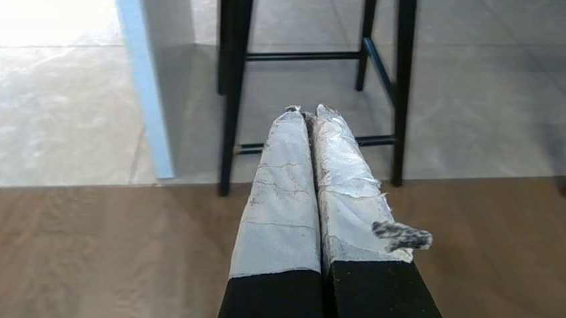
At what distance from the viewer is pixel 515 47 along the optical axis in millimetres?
1457

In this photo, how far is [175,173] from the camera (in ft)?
3.18

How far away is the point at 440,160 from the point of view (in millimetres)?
1062

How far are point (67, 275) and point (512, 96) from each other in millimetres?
1227

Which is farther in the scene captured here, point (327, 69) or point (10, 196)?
point (327, 69)

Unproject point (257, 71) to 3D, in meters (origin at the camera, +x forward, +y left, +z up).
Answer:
(1.291, 0.078, 0.265)

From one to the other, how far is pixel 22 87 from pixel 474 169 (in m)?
1.22

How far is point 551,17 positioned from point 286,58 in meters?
1.13

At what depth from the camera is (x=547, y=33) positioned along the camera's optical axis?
153.0cm

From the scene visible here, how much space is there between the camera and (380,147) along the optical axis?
108.6cm

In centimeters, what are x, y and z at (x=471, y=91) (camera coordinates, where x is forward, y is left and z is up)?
(126.8, -54.7, 19.9)

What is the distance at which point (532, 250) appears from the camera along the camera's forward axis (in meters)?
0.90

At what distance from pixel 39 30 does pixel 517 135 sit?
1.50 metres

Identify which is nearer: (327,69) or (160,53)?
(160,53)

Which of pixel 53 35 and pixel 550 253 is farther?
pixel 53 35

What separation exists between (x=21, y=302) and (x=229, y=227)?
1.308 ft

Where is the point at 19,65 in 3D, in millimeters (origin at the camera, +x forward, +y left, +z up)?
(1259, 793, 283)

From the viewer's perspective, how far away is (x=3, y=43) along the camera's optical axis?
1338 millimetres

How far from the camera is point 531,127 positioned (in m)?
1.16

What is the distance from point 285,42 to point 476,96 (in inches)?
23.88

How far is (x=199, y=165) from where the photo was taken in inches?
39.70
